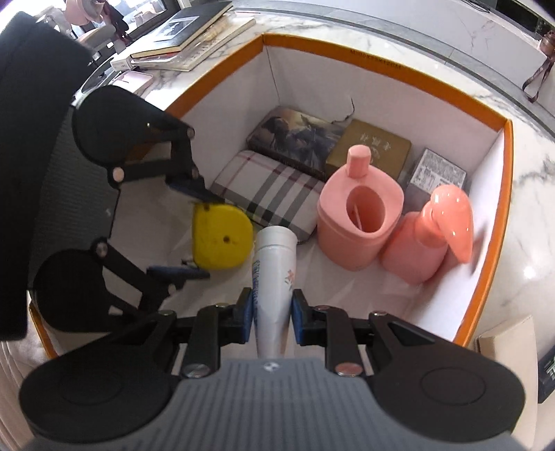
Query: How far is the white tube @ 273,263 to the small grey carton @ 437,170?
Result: 14.9 cm
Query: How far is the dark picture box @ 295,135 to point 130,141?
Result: 14.9 cm
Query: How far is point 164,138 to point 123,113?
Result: 3.2 cm
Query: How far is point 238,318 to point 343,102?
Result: 18.7 cm
